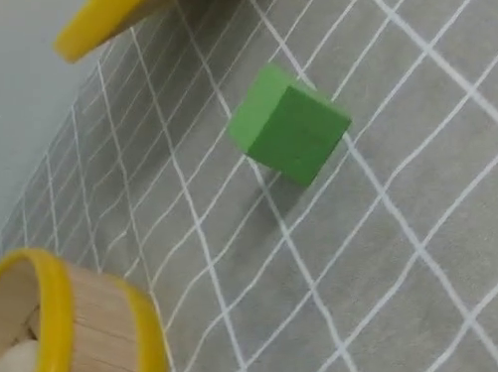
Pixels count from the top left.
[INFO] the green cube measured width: 4.7 centimetres
